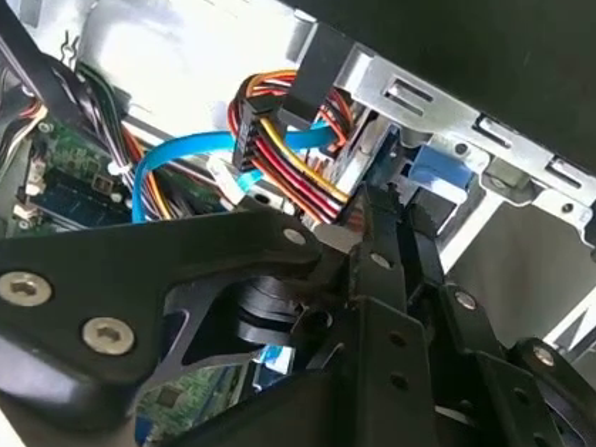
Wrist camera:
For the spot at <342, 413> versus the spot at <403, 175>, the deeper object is the spot at <403, 175>.
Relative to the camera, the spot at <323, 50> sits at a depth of 133 millimeters.
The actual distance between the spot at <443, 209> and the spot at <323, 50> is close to 63 millimeters.
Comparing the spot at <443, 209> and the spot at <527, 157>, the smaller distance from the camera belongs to the spot at <527, 157>.
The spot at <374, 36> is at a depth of 126 millimeters.
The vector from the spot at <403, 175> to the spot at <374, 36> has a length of 49 millimeters.
